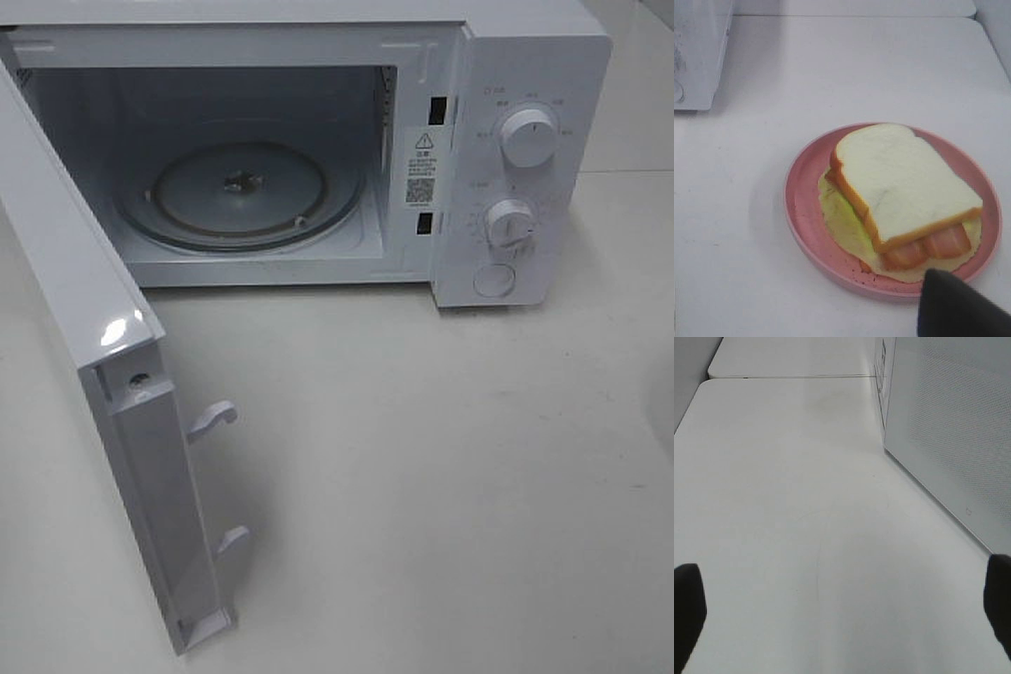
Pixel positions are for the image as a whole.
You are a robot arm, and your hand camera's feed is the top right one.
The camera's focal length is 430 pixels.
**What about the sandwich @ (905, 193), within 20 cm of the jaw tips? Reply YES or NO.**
NO.

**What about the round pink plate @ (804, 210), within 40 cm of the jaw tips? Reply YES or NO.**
YES.

